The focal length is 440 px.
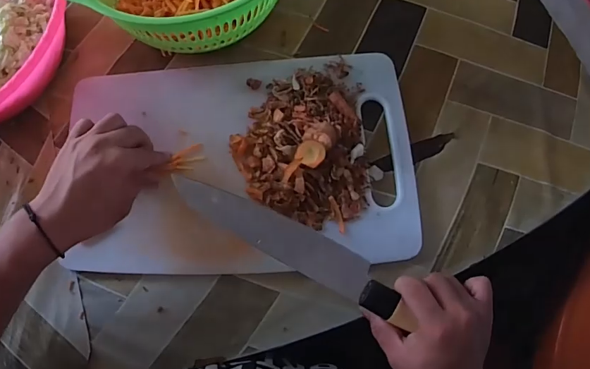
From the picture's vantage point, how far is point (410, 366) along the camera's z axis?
0.313 meters

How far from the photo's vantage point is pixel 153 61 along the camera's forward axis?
1.392 feet

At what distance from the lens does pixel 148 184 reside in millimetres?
371

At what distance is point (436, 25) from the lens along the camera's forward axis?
450 millimetres

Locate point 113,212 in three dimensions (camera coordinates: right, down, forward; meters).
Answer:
(-0.143, 0.025, 0.326)

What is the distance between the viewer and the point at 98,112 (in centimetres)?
39.9

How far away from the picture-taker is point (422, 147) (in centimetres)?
41.4

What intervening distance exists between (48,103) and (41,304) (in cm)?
21.6

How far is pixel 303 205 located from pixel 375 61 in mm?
162

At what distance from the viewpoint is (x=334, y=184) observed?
0.383m

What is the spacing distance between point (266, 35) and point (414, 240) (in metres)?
0.254

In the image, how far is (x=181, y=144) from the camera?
0.394 meters

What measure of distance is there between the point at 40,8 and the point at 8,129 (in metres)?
0.145

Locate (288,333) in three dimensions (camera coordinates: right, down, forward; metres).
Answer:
(0.001, 0.130, 0.367)

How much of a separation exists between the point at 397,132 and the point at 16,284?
14.13 inches

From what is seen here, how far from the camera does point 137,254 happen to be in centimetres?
37.0

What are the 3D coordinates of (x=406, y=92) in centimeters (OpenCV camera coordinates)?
(11.6, -8.6, 42.2)
